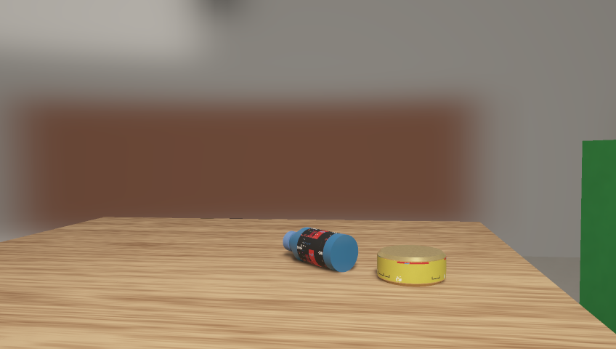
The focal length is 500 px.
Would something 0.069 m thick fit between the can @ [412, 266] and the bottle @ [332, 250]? No.
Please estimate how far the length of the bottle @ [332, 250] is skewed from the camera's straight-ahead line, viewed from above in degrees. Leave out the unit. 38
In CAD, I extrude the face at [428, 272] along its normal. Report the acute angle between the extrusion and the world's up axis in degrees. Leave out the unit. 90
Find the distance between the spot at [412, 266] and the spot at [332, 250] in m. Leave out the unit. 0.111
